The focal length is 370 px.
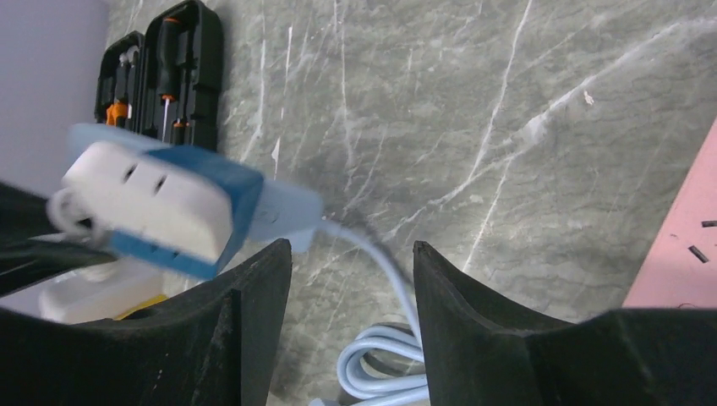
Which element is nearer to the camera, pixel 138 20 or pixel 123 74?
pixel 123 74

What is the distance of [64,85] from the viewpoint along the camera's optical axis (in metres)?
0.641

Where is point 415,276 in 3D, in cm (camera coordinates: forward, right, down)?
(13.6, 1.9, 2.8)

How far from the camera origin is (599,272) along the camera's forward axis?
0.195m

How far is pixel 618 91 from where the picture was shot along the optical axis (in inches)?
7.72

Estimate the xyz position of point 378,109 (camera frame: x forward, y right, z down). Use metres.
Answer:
(0.289, 0.010, -0.072)

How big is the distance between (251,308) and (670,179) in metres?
0.204

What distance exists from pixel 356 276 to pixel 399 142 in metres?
0.109

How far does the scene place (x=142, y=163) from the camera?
0.204m

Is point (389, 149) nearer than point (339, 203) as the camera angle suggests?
Yes

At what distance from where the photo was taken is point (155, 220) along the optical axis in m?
0.198

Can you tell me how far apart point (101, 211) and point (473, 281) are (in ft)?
0.698

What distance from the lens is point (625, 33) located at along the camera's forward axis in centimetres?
19.6

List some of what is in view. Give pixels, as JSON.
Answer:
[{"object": "pale-blue cable", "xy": [396, 271]}]

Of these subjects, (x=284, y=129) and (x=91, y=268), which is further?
(x=284, y=129)

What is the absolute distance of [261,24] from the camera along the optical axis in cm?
38.7

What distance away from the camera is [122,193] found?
0.200 meters

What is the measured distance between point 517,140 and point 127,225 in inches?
9.27
